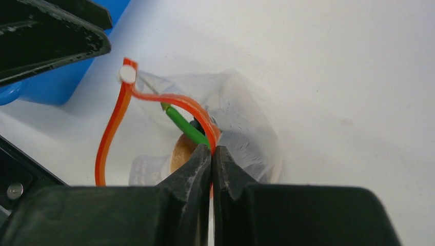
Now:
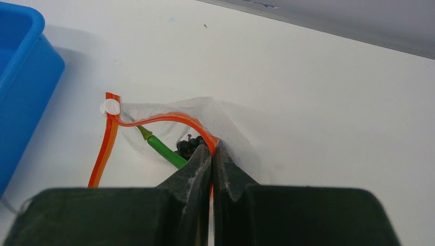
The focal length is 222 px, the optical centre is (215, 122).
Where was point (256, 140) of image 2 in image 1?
[329, 89]
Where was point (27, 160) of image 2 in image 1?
[97, 66]
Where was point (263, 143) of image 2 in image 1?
[336, 94]
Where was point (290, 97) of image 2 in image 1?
[378, 50]
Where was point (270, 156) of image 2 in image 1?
[341, 109]
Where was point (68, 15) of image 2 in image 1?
out of view
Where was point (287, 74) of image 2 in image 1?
[379, 24]
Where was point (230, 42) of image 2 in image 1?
out of view
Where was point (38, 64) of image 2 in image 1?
out of view
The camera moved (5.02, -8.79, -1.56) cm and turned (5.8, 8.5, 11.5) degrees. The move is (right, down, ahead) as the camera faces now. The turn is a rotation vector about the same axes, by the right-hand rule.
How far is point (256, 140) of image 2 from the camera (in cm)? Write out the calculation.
Same point in image 1: (329, 89)
Lens distortion: small
Without the rotation = (329, 89) rotated by (-5.8, -8.5, -11.5) degrees = (283, 96)
Disparity in y = 96 − 140 = -44 px
Pixels from centre = 96 − 122 = -26 px
Depth = (focal length × move down − pixels from centre × move ahead) ÷ disparity = (222 × (-8.79) − (-26) × (-1.56)) ÷ (-44) = (-1951.38 − 40.56) ÷ (-44) = -1991.94 ÷ (-44) = 45.3 cm
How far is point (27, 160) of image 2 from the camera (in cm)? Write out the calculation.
Same point in image 1: (97, 66)
Lens distortion: small
Without the rotation = (97, 66) rotated by (-5.8, -8.5, -11.5) degrees = (46, 115)
Disparity in y = 115 − 160 = -45 px
Pixels from centre = 115 − 122 = -7 px
Depth = (focal length × move down − pixels from centre × move ahead) ÷ disparity = (222 × (-8.79) − (-7) × (-1.56)) ÷ (-45) = (-1951.38 − 10.92) ÷ (-45) = -1962.3 ÷ (-45) = 43.6 cm
